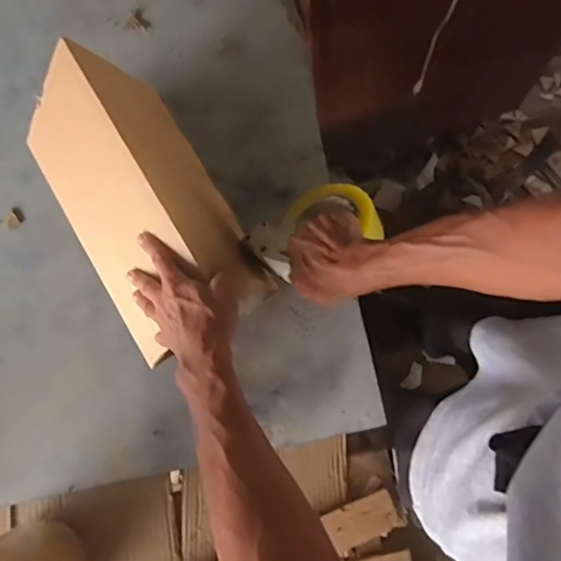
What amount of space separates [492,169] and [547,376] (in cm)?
123.6

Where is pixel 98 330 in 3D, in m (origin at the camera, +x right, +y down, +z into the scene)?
(-0.245, 0.064, 0.722)

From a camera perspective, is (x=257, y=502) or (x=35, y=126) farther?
(x=35, y=126)

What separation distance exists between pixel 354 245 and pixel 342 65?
0.666 meters

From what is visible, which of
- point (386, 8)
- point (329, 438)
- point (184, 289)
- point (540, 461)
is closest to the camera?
point (540, 461)

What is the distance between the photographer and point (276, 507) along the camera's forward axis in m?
0.371

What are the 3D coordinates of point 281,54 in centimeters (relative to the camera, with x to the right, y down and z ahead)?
(0.3, -37.0, 81.0)

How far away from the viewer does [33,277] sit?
2.463 feet

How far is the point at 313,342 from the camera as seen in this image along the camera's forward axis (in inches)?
27.70

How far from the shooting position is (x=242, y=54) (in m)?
0.815

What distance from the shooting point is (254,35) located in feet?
2.670

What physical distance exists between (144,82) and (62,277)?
1.061 ft

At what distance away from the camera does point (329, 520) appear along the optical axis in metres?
0.660

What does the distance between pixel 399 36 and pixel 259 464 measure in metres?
0.865

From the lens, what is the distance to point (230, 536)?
37.5cm

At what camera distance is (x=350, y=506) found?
65.3 cm

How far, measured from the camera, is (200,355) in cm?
48.6

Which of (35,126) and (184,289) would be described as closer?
(184,289)

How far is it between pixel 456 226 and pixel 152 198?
1.114 ft

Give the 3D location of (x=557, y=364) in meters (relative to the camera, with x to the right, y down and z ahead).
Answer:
(0.242, 0.073, 0.441)

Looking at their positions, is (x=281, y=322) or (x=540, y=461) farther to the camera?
(x=281, y=322)

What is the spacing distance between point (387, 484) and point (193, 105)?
619 millimetres

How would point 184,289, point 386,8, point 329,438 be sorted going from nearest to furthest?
1. point 184,289
2. point 329,438
3. point 386,8
